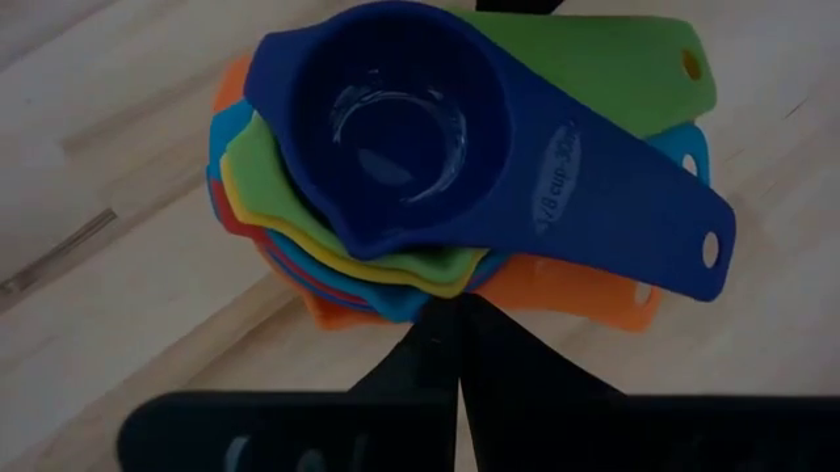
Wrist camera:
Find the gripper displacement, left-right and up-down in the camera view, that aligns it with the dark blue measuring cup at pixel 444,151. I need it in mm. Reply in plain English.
To aim the arm at the dark blue measuring cup at pixel 444,151, jog it 5 mm to the left and 41 mm up.
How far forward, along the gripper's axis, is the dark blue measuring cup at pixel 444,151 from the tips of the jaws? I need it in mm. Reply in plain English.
The fingertips would come level with the dark blue measuring cup at pixel 444,151 after a forward move of 5 mm.
